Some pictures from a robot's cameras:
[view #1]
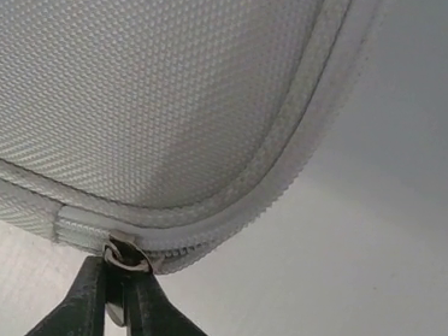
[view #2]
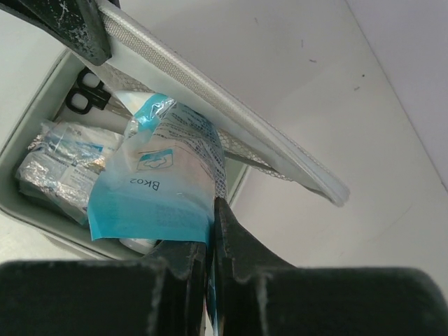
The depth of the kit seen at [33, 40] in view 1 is 11 cm.
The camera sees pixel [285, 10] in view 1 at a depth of 11 cm.
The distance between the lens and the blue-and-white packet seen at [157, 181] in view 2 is 11 cm.
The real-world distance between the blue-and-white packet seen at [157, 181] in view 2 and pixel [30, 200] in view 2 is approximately 33 cm.
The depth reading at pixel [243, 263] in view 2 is 7 cm.
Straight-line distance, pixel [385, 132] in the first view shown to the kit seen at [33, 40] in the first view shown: 13 cm.
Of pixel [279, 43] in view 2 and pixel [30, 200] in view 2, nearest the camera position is pixel [30, 200] in view 2.
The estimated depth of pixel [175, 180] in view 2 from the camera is 11 cm.
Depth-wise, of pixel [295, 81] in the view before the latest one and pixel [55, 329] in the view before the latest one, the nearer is pixel [55, 329] in the view before the latest one.
